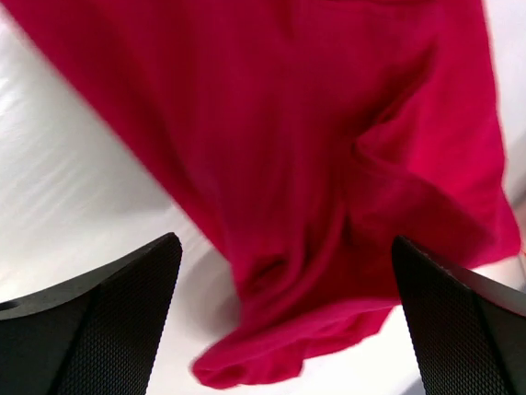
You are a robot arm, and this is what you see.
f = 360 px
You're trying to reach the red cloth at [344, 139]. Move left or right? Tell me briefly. To reach the red cloth at [344, 139], the hand has to go right.
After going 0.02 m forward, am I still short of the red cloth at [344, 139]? Yes.
